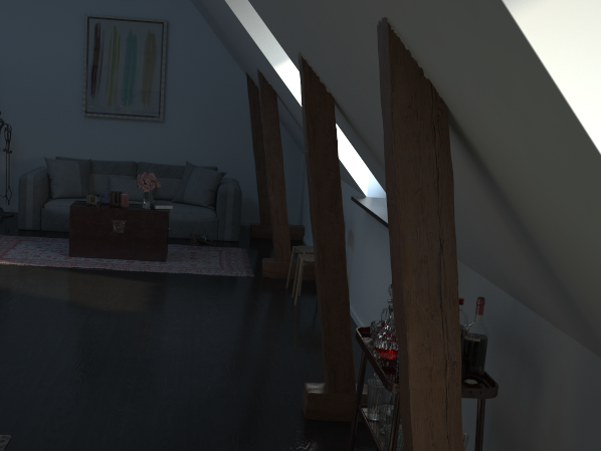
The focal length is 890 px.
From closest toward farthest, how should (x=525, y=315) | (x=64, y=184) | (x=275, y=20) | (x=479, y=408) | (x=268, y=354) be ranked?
(x=479, y=408)
(x=525, y=315)
(x=275, y=20)
(x=268, y=354)
(x=64, y=184)

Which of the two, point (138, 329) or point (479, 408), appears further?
point (138, 329)

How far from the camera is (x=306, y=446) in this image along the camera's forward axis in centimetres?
426

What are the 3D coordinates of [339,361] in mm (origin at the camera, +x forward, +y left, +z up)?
(4602, -201, -705)

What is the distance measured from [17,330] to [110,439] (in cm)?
196

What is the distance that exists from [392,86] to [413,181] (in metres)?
0.25

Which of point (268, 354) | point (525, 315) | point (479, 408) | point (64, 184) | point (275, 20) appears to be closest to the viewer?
point (479, 408)

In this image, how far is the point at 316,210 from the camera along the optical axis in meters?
4.46

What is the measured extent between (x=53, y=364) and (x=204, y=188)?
5.06m

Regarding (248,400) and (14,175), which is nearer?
(248,400)

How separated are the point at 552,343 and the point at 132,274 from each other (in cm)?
531

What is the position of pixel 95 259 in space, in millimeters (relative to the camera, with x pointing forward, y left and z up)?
(8375, 1936, -324)

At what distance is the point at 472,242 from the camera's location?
11.4 feet

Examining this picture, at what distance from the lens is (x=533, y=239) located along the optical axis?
2.46 meters

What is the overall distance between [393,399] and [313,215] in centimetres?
123

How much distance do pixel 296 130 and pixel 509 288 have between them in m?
5.67

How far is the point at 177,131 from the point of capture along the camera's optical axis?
11.0 metres

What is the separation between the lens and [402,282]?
2.39 metres

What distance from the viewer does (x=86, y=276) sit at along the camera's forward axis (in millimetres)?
7612

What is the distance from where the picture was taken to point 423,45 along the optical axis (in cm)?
214

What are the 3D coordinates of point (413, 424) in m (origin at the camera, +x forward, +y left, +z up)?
(2.46, -0.31, -0.55)

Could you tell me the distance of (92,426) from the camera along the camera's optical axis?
4.29 metres
